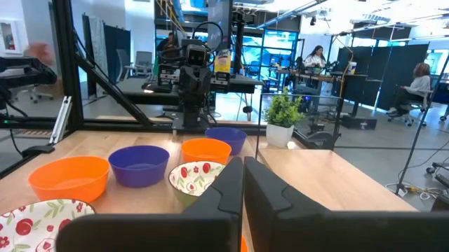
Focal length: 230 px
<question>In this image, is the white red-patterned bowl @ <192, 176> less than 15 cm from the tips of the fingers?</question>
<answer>No.</answer>
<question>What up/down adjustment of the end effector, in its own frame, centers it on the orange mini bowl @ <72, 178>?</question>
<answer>Down 18.5 cm.</answer>
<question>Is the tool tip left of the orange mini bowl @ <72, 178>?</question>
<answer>No.</answer>
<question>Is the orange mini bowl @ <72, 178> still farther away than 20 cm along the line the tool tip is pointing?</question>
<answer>Yes.</answer>
